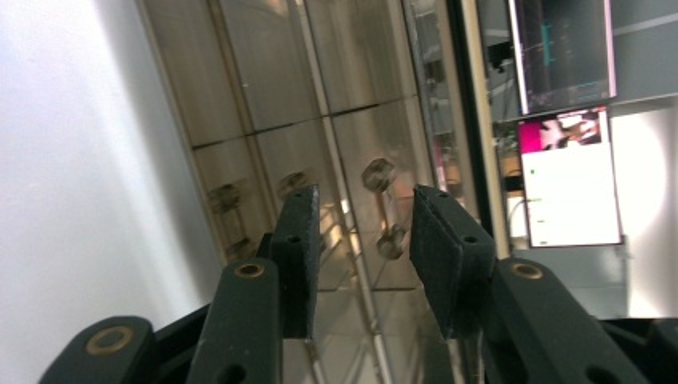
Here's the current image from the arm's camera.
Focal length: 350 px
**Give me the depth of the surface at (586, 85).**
about 174.9 centimetres

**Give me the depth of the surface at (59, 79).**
about 11.2 centimetres

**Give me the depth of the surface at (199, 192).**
about 15.5 centimetres

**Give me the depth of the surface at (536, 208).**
about 202.6 centimetres

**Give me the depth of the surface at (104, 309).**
about 11.6 centimetres

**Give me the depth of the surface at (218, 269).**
about 16.4 centimetres

